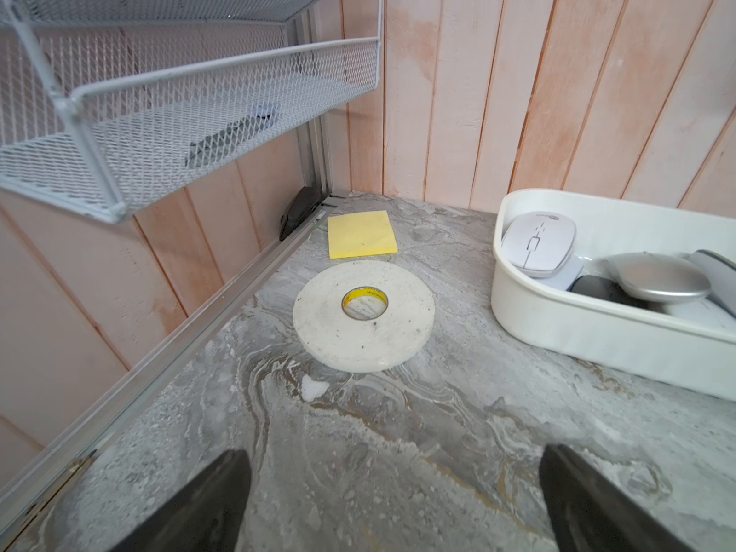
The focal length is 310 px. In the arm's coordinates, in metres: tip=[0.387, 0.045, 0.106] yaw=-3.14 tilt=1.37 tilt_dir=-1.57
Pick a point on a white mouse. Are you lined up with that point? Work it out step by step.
White mouse: pixel (539, 236)
Going straight down, the gripper lands at: (392, 551)
Offset right in the image ≈ 0.132 m
Offset up in the image ≈ 0.201 m
Image right, in the arm's axes = (cos(yaw), sin(yaw)) = (cos(-3.14), sin(-3.14)) = (-1.000, -0.002)
Image up, in the arm's axes = (-sin(yaw), cos(yaw)) = (0.002, -1.000)
Move = offset right × image right + offset up × image up = 0.132 × (-1.000, -0.002) + 0.201 × (0.002, -1.000) = (-0.132, -0.201) m
Target = tip + move = (0.387, 0.045) + (-0.132, -0.201) = (0.255, -0.156) m
Distance to move = √((-0.132)² + (-0.201)²) = 0.240 m
Lined up (within 0.02 m)? 0.240 ≥ 0.02, so no
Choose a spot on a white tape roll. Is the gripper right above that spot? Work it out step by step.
White tape roll: pixel (358, 342)
Going straight down, the gripper lands at: (392, 551)
Offset right in the image ≈ -0.027 m
Offset up in the image ≈ 0.120 m
Image right, in the arm's axes = (cos(yaw), sin(yaw)) = (cos(-3.14), sin(-3.14)) = (-1.000, -0.002)
Image up, in the arm's axes = (-sin(yaw), cos(yaw)) = (0.002, -1.000)
Move = offset right × image right + offset up × image up = -0.027 × (-1.000, -0.002) + 0.120 × (0.002, -1.000) = (0.027, -0.120) m
Target = tip + move = (0.387, 0.045) + (0.027, -0.120) = (0.414, -0.075) m
Distance to move = √(0.027² + (-0.120)²) = 0.123 m
Lined up (within 0.02 m)? 0.123 ≥ 0.02, so no
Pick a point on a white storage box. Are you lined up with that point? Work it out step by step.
White storage box: pixel (723, 366)
Going straight down, the gripper lands at: (392, 551)
Offset right in the image ≈ 0.212 m
Offset up in the image ≈ 0.081 m
Image right, in the arm's axes = (cos(yaw), sin(yaw)) = (cos(-3.14), sin(-3.14)) = (-1.000, -0.002)
Image up, in the arm's axes = (-sin(yaw), cos(yaw)) = (0.002, -1.000)
Move = offset right × image right + offset up × image up = 0.212 × (-1.000, -0.002) + 0.081 × (0.002, -1.000) = (-0.212, -0.081) m
Target = tip + move = (0.387, 0.045) + (-0.212, -0.081) = (0.175, -0.036) m
Distance to move = √((-0.212)² + (-0.081)²) = 0.227 m
Lined up (within 0.02 m)? 0.227 ≥ 0.02, so no
